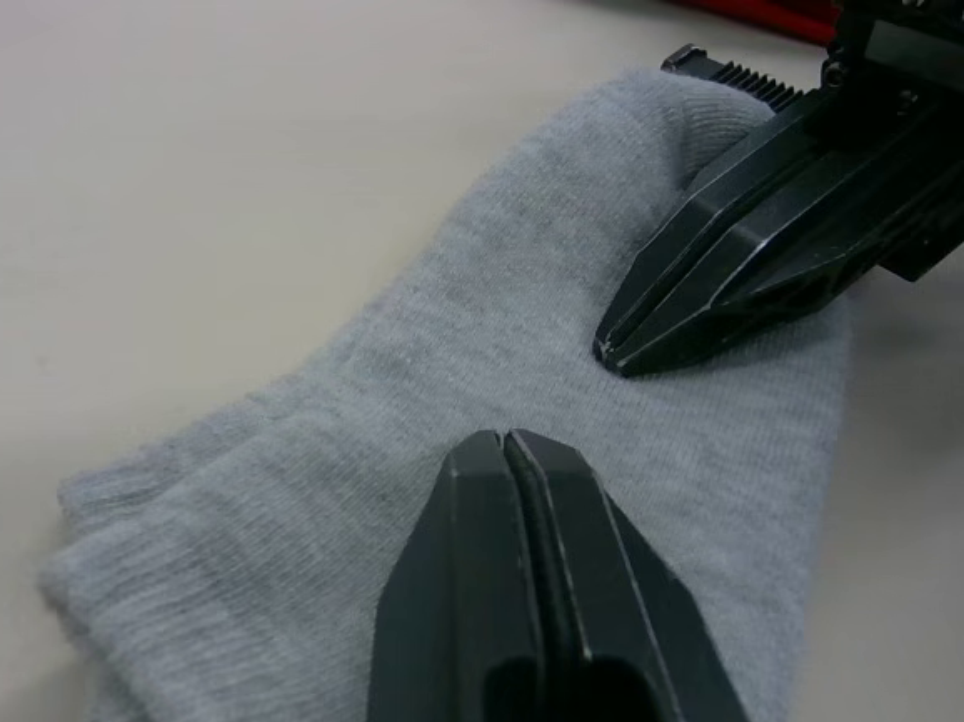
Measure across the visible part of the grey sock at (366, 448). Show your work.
Real size ≈ 12.4 cm
Edges: (80, 478), (840, 401)
Apparent size = √((840 − 80)² + (478 − 401)²) = 764 px
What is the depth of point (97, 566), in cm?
7.3
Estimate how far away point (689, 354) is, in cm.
11.7
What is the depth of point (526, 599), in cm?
6.1
